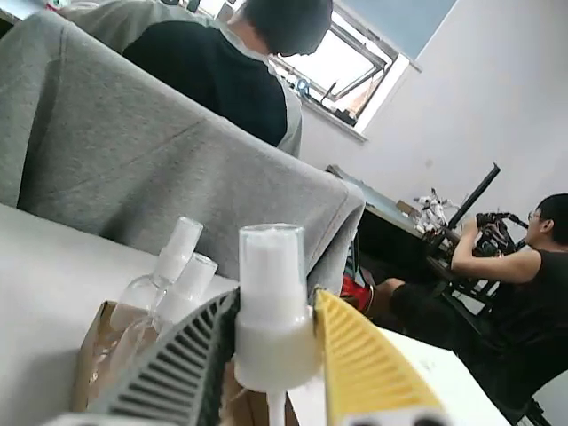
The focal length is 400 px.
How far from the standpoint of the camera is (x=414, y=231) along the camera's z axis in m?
1.72

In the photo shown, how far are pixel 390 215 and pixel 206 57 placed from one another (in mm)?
1180

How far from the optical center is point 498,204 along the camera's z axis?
2137 millimetres

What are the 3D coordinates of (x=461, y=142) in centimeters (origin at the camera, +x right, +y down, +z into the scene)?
(86.3, -34.9, 197.1)

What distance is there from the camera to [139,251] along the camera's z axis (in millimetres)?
484

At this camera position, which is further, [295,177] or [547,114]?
[547,114]

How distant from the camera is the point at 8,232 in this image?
0.40m

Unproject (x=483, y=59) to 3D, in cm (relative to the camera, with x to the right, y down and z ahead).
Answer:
(90.4, -70.6, 183.6)

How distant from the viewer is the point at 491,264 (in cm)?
134.6

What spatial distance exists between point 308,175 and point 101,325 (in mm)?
288

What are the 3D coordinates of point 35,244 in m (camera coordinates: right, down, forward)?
(-0.250, 0.031, 0.404)

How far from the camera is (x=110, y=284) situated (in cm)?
41.0

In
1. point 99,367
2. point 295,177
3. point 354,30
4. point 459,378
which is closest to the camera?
point 99,367

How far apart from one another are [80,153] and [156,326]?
263 mm

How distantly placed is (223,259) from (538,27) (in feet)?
6.69

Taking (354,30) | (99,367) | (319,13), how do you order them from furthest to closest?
(354,30), (319,13), (99,367)

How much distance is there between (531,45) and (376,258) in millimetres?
1235

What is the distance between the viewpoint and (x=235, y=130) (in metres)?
0.44

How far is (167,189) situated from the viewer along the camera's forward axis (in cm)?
45.0

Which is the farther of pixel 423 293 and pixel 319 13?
pixel 423 293

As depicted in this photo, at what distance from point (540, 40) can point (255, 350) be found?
229.4cm

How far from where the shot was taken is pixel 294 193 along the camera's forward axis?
494 mm

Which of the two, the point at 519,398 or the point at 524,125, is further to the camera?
the point at 524,125
